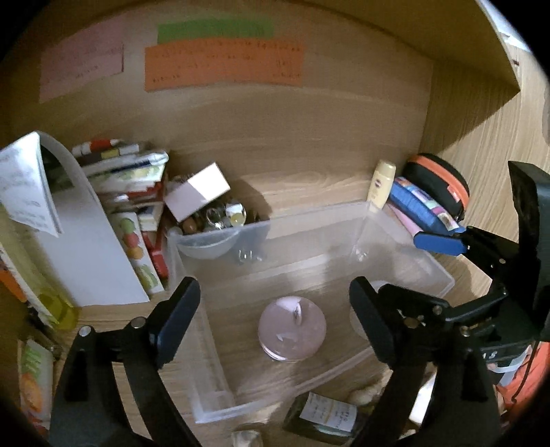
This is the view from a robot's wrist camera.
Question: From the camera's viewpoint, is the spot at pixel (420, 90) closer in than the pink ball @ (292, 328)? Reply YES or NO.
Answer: NO

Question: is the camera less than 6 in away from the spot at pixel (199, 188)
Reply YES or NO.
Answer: NO

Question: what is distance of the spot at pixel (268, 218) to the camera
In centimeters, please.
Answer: The depth of the spot at pixel (268, 218) is 35.8 cm.

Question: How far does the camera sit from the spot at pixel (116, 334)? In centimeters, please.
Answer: The distance between the lens and the spot at pixel (116, 334) is 6.1 cm.

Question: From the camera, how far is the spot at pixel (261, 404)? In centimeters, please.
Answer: The camera is separated from the spot at pixel (261, 404) by 8.6 cm.

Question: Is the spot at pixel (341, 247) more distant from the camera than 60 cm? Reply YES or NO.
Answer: NO

